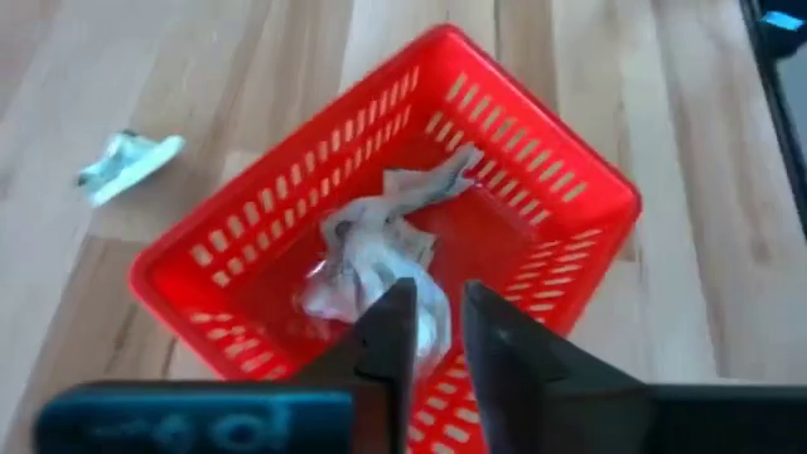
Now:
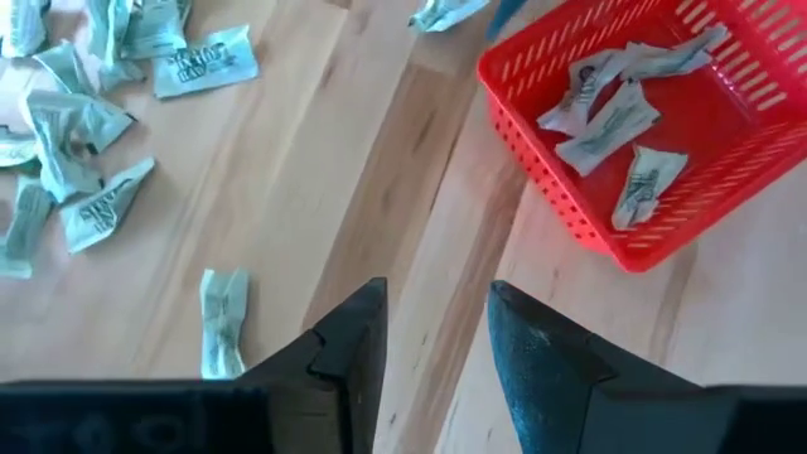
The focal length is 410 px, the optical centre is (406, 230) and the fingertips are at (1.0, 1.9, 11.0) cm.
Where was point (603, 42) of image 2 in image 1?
[353, 175]
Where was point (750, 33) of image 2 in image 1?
[500, 153]
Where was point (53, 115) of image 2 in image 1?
out of view
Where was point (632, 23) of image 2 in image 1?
[382, 148]
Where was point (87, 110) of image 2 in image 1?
out of view
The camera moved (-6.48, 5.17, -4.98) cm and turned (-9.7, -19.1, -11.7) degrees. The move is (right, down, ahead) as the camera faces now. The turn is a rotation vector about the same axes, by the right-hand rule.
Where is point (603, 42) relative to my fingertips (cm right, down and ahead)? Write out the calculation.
Same point in image 1: (353, 175)
Lens distortion: small
Corrected for the turn = (353, 175) rotated by (9.7, 19.1, 11.7) degrees = (512, 104)
Shift in x = 512 - 603 = -91 px
Pixels from centre = 512 - 406 = 106 px
Depth = (focal length * move right - pixels from centre * move ahead) / shift = (410 * (-6.48) - 106 * (-4.98)) / (-91) = (-2656.8 - (-527.88)) / (-91) = -2128.92 / (-91) = 23.4 cm
Right of the camera ~ 11.4 cm
Down from the camera ~ -10.9 cm
Offset = (right, down, depth) - fingertips = (11.4, -10.9, 23.4) - (1.0, 1.9, 11.0) = (10.4, -12.8, 12.4) cm
Between the fingers? no
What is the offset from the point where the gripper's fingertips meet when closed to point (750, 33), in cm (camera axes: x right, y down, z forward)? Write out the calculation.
Same point in image 1: (500, 153)
Lens distortion: small
Corrected for the turn = (500, 153) rotated by (9.7, 19.1, 11.7) degrees = (697, 100)
Shift in y = 100 - 33 = 67 px
Pixels from centre = 100 - 230 = -130 px
Depth = (focal length * move down - pixels from centre * move ahead) / shift = (410 * 5.17 - (-130) * (-4.98)) / 67 = (2119.7 - 647.4) / 67 = 1472.3 / 67 = 22.0 cm
Right of the camera ~ 18.8 cm
Down from the camera ~ -10.7 cm
Offset = (right, down, depth) - fingertips = (18.8, -10.7, 22.0) - (1.0, 1.9, 11.0) = (17.8, -12.6, 11.0) cm
Between the fingers? no
